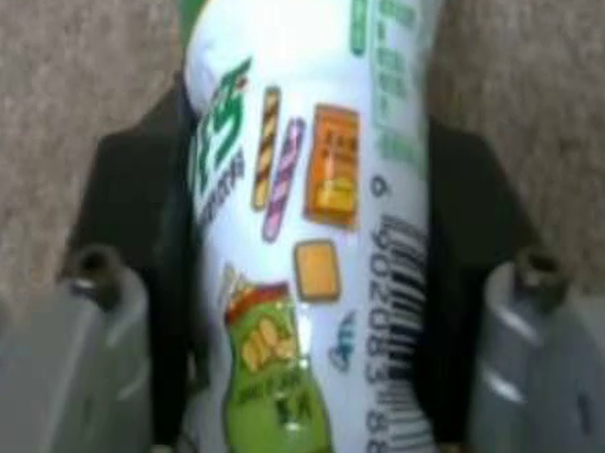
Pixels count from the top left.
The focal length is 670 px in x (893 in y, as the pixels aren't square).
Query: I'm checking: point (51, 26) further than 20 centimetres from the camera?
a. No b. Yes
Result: a
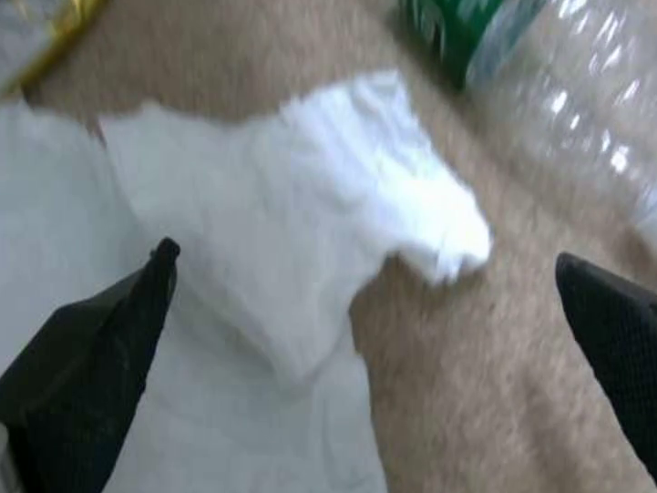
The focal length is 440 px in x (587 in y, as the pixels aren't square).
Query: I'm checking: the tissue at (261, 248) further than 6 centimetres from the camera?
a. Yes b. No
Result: a
